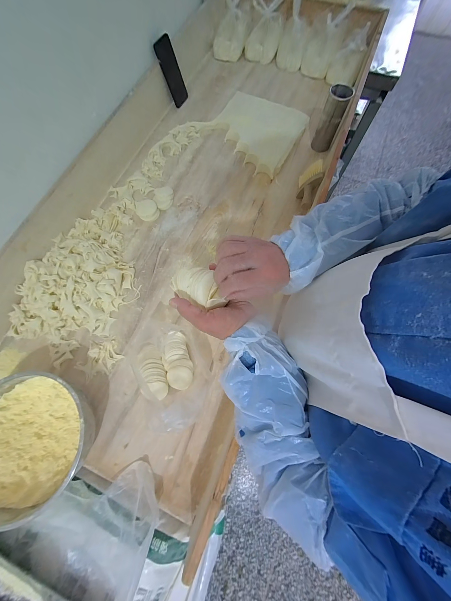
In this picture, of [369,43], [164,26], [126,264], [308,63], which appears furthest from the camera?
[164,26]

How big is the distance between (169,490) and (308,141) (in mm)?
1067

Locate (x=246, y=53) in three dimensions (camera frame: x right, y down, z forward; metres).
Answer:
(0.083, -0.980, 0.852)

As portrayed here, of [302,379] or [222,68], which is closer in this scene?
[302,379]

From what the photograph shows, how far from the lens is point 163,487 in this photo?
18.03 inches

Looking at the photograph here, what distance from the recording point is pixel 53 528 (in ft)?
1.351

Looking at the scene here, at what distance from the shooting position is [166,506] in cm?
45.1

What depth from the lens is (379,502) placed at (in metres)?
0.146

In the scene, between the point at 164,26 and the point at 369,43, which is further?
the point at 164,26

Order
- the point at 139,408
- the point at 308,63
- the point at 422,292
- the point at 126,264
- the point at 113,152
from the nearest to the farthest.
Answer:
1. the point at 422,292
2. the point at 139,408
3. the point at 126,264
4. the point at 113,152
5. the point at 308,63

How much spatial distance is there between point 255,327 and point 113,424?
0.443m

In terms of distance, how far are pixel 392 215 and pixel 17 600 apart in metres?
0.894

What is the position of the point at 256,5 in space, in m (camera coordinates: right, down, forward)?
(0.110, -1.051, 0.763)

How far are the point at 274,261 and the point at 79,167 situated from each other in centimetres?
64.4

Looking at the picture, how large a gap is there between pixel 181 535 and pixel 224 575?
1.004 metres

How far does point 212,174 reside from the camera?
27.69 inches

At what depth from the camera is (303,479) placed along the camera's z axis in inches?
8.85

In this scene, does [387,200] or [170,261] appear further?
[170,261]

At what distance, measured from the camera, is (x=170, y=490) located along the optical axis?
456 mm

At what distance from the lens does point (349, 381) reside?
20.4 centimetres

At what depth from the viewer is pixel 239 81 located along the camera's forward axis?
33.48 inches

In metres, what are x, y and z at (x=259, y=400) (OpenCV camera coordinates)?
(0.039, 0.116, 0.248)

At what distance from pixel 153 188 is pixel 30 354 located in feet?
1.893
